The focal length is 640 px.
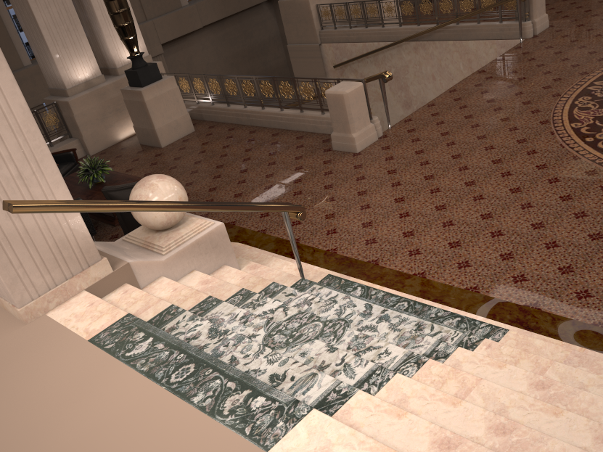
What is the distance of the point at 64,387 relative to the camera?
381 cm

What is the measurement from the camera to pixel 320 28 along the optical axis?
14542mm

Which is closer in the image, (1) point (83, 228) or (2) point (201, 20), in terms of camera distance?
(1) point (83, 228)

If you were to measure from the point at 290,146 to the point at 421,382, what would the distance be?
612 cm

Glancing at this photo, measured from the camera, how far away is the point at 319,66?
14.8 meters

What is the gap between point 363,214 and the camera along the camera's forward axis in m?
6.95

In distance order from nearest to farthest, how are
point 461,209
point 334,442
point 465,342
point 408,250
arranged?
point 334,442, point 465,342, point 408,250, point 461,209

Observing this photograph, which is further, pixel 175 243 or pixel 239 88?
pixel 239 88

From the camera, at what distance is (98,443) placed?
3.29 metres

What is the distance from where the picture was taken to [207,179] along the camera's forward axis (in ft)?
29.5

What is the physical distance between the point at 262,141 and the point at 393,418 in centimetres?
712

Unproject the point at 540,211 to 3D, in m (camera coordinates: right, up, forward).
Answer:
(2.30, 0.14, 6.12)

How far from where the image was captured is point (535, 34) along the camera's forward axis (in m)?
11.2

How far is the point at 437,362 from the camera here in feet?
12.4

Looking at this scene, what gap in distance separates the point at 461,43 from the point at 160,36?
10322mm

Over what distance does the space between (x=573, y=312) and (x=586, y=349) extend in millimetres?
434

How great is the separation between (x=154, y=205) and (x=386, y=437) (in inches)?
90.7

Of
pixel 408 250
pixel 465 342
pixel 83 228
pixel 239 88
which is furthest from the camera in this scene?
pixel 239 88

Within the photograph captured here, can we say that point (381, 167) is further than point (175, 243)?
Yes

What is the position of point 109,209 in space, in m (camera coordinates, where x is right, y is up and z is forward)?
(-1.24, 0.10, 4.20)

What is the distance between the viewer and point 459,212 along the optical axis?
6490mm

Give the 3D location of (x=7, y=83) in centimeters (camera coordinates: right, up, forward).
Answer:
(-190, 92, 429)

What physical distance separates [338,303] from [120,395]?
200cm
